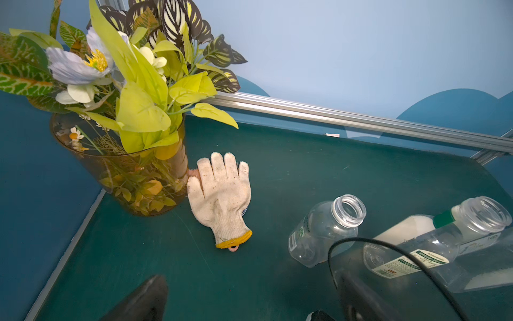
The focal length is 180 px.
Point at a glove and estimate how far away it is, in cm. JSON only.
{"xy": [220, 203], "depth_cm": 34.2}
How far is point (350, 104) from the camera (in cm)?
52.9
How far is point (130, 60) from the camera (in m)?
0.163
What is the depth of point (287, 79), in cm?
48.5
